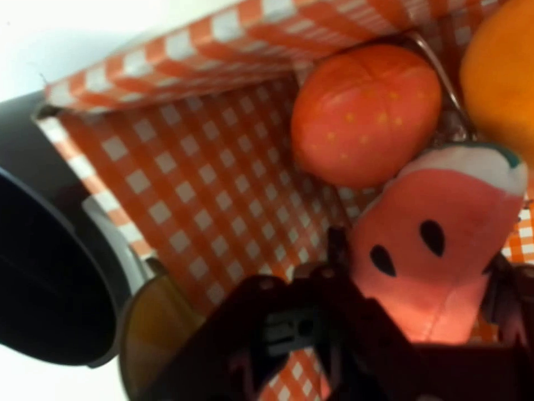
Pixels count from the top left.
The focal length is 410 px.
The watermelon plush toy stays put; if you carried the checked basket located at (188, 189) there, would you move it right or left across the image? right
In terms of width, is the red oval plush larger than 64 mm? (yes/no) No
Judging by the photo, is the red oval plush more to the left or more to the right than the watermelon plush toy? left
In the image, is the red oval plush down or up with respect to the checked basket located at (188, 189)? up
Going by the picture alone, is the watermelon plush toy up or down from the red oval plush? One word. down
